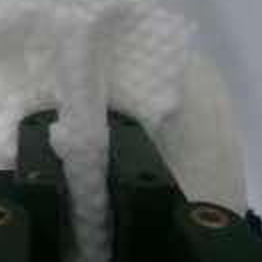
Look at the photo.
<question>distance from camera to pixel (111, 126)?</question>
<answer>about 0.095 m</answer>
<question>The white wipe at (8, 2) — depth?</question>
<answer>about 0.085 m</answer>
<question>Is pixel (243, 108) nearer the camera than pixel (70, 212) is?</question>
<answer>no</answer>
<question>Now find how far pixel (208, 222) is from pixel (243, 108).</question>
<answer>about 0.175 m</answer>
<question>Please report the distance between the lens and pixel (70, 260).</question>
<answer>about 0.085 m</answer>
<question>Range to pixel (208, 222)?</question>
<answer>about 0.071 m</answer>
